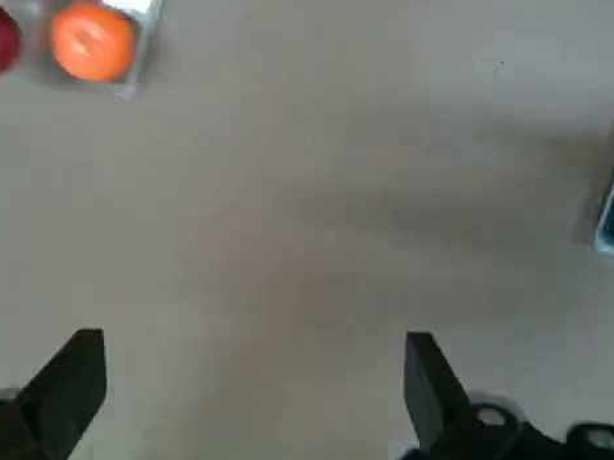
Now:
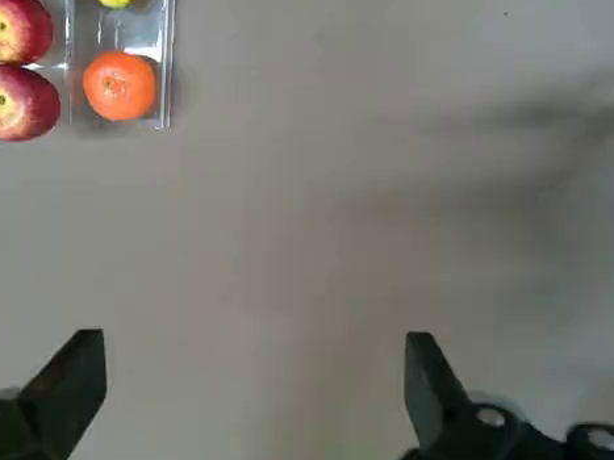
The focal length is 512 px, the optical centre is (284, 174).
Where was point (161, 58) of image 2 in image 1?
[143, 20]
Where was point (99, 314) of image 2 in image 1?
[17, 275]
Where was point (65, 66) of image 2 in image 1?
[35, 5]
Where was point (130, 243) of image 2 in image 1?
[68, 208]
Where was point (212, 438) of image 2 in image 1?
[113, 421]
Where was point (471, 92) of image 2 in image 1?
[451, 132]
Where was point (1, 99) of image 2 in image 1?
out of view
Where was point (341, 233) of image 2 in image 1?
[290, 242]
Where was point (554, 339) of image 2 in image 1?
[469, 384]
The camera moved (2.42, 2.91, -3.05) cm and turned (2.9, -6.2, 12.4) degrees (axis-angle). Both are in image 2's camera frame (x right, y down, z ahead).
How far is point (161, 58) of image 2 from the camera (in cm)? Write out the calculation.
In image 1: (143, 20)
Lens distortion: small
Without the rotation = (143, 20) rotated by (-2.9, 6.2, -12.4) degrees = (176, 78)
Disparity in y = 78 − 58 = 20 px
Pixels from centre = 78 − 174 = -96 px
Depth = (focal length × move down − pixels from centre × move ahead) / disparity = (512 × 2.91 − (-96) × (-3.05)) / 20 = (1489.92 − 292.8) / 20 = 1197.12 / 20 = 59.9 cm
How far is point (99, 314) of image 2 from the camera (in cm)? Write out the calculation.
In image 1: (17, 275)
Lens distortion: small
Without the rotation = (17, 275) rotated by (-2.9, 6.2, -12.4) degrees = (110, 344)
Disparity in y = 344 − 314 = 30 px
Pixels from centre = 344 − 174 = 170 px
Depth = (focal length × move down − pixels from centre × move ahead) / disparity = (512 × 2.91 − 170 × (-3.05)) / 30 = (1489.92 − (-518.5)) / 30 = 2008.42 / 30 = 66.9 cm
